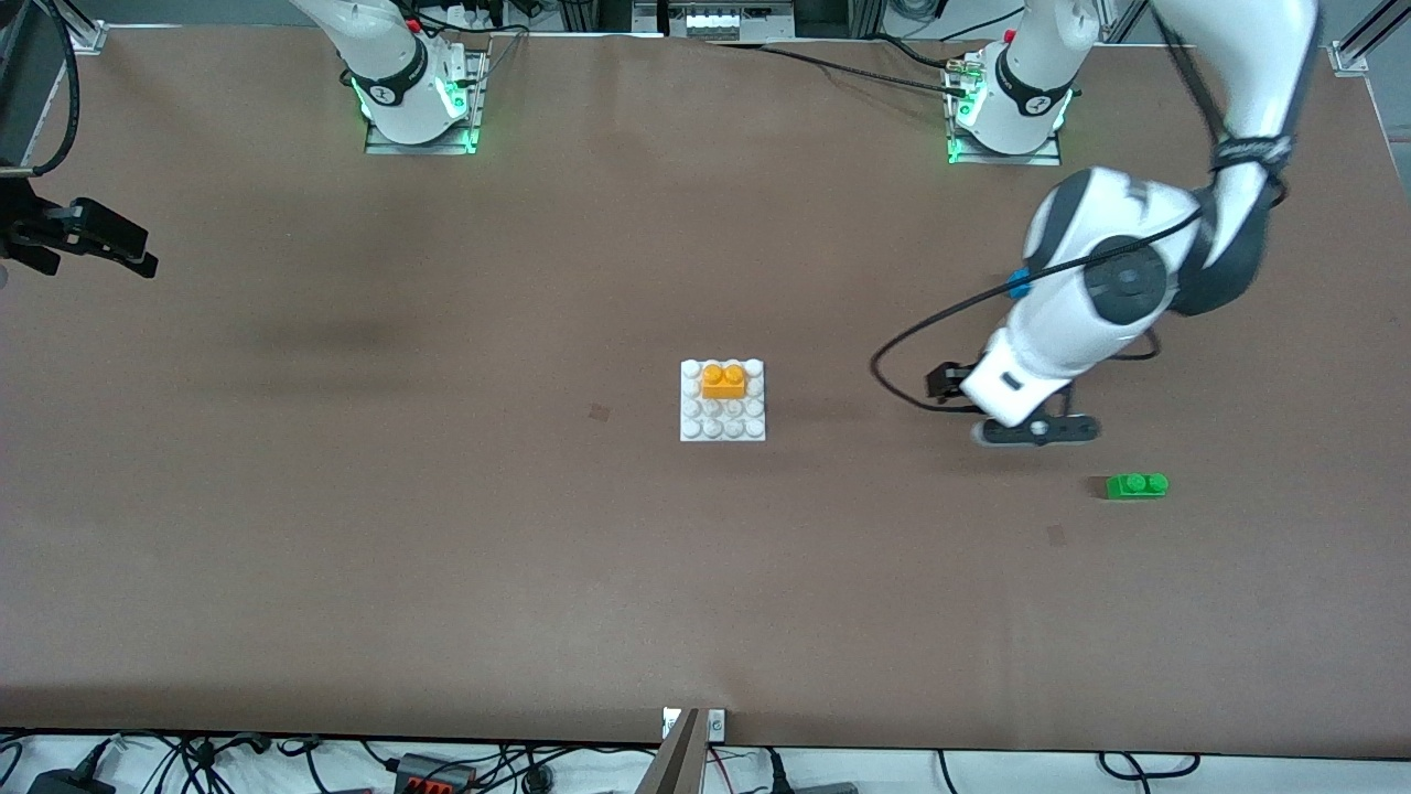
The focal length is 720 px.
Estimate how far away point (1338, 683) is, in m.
0.98
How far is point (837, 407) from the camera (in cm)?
111.3
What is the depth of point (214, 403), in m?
1.12
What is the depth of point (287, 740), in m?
0.96
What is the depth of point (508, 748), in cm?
95.6
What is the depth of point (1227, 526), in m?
1.05
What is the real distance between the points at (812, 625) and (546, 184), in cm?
84.2
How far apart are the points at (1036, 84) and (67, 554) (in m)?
1.61
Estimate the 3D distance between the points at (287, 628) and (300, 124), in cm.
87.0
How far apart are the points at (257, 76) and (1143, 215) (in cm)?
145.2
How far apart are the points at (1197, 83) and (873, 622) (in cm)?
115.2
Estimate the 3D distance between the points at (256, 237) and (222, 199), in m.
0.10
